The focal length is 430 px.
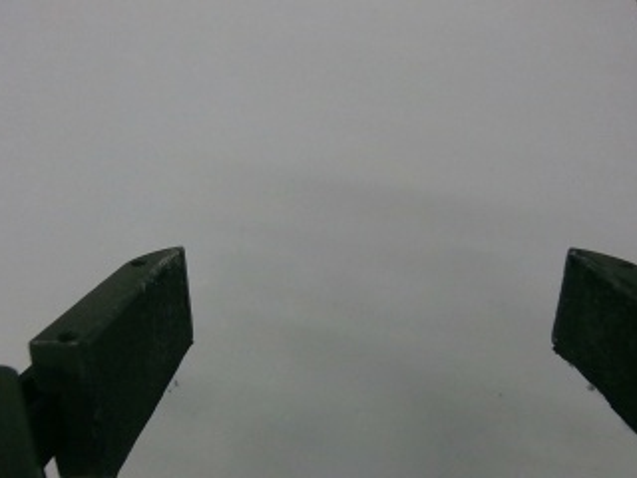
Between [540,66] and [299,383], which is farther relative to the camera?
[540,66]

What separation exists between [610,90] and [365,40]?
12.9 centimetres

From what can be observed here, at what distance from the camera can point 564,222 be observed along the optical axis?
0.161 meters

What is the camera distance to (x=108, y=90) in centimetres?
20.2

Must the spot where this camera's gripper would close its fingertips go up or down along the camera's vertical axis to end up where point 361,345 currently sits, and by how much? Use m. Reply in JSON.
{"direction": "down", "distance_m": 0.024}

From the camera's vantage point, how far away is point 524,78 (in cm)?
21.8

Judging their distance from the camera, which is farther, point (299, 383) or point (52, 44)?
point (52, 44)

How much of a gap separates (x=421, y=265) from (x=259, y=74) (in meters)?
0.128

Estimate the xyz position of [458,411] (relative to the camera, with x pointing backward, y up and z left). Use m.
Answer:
(-0.119, -0.048, -0.039)

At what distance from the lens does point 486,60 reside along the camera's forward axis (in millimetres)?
227

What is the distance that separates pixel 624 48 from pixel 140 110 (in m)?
0.263

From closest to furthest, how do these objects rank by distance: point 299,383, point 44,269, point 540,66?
point 299,383, point 44,269, point 540,66

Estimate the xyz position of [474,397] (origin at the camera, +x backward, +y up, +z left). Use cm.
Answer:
(-12.1, -4.5, -4.5)

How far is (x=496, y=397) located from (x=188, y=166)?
137mm

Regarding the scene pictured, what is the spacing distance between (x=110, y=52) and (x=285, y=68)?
0.292 ft

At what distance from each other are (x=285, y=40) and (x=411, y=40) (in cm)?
6.9

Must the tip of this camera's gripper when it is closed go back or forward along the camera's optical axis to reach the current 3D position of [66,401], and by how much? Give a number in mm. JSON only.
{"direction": "back", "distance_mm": 53}

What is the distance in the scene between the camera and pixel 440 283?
0.143m

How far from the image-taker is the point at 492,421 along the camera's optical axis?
0.117m

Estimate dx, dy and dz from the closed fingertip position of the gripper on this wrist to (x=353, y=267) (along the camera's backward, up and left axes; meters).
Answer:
(-0.034, -0.001, 0.001)

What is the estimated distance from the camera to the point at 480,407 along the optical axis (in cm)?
11.9

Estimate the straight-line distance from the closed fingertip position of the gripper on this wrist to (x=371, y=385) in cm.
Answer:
3.5

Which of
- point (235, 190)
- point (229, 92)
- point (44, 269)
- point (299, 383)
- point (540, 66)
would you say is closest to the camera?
point (299, 383)

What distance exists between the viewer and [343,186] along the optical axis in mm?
169

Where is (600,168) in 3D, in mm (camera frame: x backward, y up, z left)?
(-179, 30, -120)

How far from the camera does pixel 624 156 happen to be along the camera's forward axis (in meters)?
0.184

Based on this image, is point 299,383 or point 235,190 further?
point 235,190
